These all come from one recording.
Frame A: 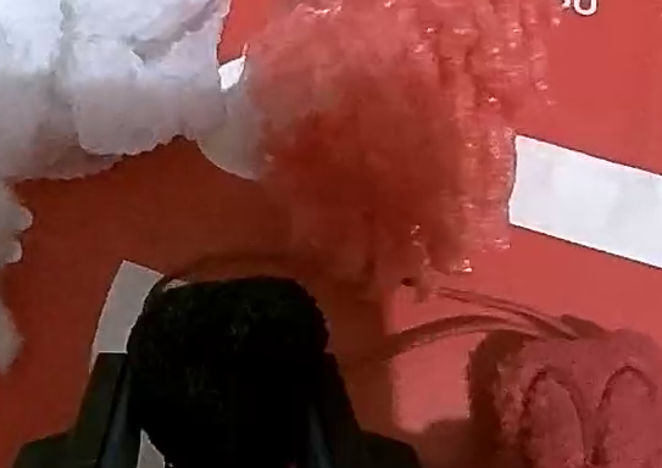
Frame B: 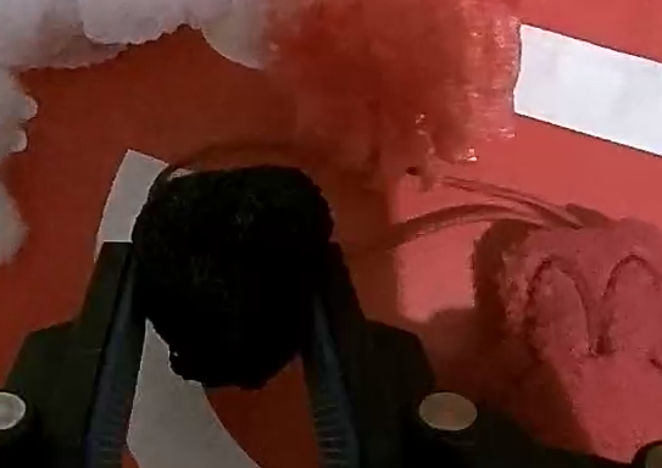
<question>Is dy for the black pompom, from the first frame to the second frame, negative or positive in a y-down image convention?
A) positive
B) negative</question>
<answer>B</answer>
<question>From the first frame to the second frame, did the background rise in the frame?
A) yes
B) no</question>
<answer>A</answer>
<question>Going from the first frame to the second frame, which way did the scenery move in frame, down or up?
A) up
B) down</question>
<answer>A</answer>
